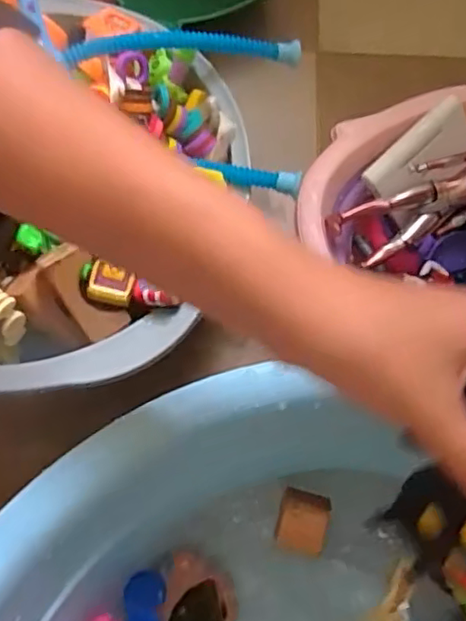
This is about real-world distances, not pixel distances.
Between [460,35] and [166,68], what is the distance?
0.353m

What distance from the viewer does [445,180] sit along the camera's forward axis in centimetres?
46.0

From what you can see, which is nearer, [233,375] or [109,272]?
[233,375]

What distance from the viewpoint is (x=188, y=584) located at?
0.384 metres

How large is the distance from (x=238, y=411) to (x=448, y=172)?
0.272 m

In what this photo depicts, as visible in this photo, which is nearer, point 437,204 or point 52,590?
point 52,590

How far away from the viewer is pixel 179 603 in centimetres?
37.7

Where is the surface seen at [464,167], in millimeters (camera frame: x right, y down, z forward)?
(184, -114, 460)

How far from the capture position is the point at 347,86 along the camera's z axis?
2.074ft

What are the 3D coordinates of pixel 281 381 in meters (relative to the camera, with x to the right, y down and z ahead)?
(0.026, 0.037, 0.318)

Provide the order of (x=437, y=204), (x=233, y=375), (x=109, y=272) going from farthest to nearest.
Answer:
(x=437, y=204) > (x=109, y=272) > (x=233, y=375)

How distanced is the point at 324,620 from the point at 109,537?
167 millimetres

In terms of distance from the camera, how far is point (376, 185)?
0.464 m

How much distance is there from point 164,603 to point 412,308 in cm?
26.0

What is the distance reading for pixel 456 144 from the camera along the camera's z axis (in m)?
0.473

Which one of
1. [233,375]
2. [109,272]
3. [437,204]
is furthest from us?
[437,204]

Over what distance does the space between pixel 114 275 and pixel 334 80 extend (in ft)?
1.224

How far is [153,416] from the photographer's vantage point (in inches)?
12.57

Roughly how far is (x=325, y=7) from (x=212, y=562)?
559 mm

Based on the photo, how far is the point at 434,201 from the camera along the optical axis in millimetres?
460

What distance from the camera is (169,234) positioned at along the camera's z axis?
0.702 ft

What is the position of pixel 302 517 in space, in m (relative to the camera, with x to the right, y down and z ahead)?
(0.045, 0.129, 0.383)
